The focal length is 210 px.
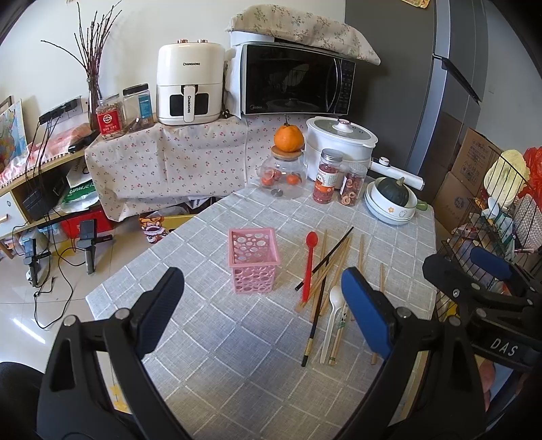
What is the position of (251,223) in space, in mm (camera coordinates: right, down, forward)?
(-25, 24, 499)

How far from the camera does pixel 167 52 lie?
455mm

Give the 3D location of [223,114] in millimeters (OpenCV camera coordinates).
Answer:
(-138, -359, 689)

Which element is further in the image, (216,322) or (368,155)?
(368,155)

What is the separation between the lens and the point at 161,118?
595mm

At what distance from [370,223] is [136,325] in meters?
0.578

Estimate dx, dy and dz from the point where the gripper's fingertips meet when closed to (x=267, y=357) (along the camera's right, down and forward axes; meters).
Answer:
(0.009, 0.193, 0.142)

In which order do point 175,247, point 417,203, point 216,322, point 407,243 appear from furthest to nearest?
point 417,203
point 407,243
point 175,247
point 216,322

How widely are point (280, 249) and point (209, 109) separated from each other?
50.9 centimetres

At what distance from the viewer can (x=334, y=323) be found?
317mm

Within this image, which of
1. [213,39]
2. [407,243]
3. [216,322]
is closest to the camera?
[216,322]

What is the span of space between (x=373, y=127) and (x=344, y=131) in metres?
0.403

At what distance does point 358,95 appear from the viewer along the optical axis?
0.825 m

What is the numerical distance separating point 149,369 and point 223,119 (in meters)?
0.741

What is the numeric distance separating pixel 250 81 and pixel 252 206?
387mm

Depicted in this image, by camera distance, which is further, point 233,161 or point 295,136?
point 233,161

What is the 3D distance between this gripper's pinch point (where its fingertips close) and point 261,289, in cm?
24.8

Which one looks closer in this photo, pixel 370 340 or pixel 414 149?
pixel 370 340

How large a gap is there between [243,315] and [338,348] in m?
0.175

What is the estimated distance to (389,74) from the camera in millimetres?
620

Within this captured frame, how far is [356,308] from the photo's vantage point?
0.091 m

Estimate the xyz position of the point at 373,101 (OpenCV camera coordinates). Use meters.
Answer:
(0.518, -0.521, 0.762)

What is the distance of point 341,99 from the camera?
69.3cm

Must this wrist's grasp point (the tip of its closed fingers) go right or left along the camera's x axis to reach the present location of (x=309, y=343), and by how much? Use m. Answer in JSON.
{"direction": "right", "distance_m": 0.079}

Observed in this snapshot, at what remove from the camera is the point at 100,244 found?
708mm

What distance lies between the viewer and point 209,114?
0.633 metres

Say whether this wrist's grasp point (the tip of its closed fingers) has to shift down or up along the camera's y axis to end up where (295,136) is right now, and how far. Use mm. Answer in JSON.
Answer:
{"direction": "up", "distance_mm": 229}
